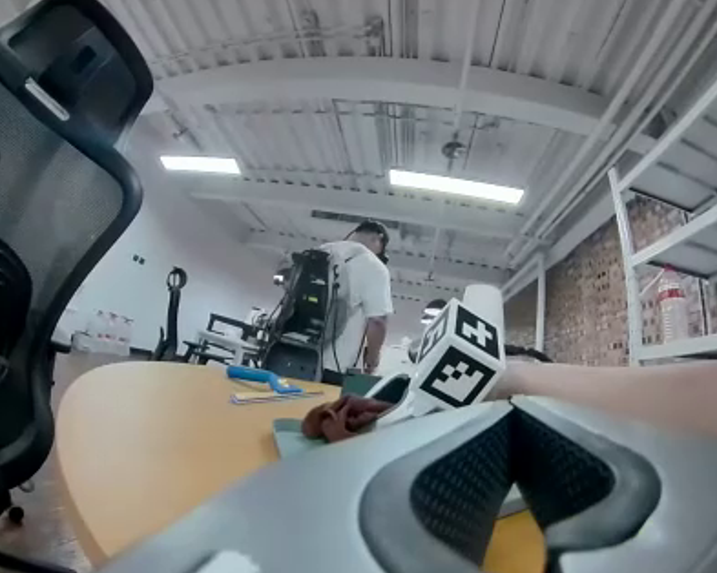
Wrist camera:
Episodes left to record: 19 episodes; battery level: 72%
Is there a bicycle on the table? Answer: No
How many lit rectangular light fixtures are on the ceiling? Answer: Two
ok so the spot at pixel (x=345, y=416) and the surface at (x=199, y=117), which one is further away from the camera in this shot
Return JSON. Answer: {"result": "surface at (x=199, y=117)"}
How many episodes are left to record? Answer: 19 episodes
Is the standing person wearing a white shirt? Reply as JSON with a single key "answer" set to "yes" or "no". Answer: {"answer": "yes"}
